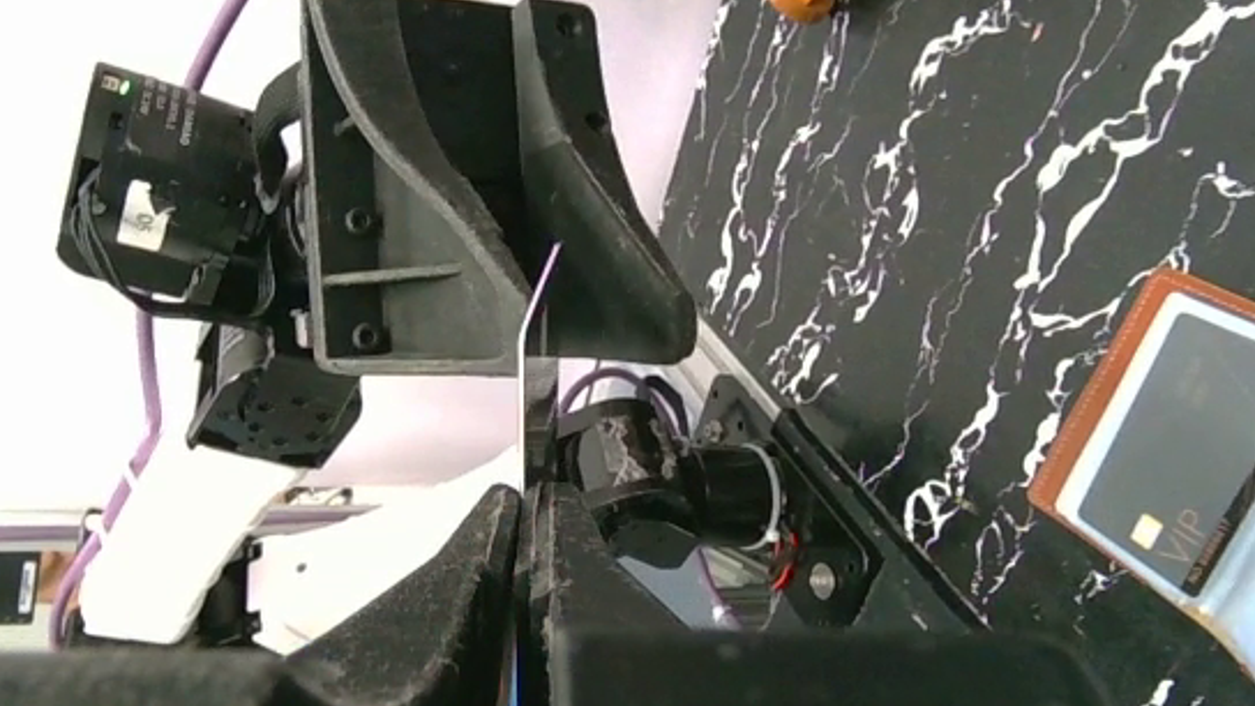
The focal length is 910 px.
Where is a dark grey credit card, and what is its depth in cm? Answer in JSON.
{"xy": [1214, 414], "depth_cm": 30.2}
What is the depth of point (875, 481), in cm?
47.7
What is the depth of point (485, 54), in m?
0.245
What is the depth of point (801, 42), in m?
0.563
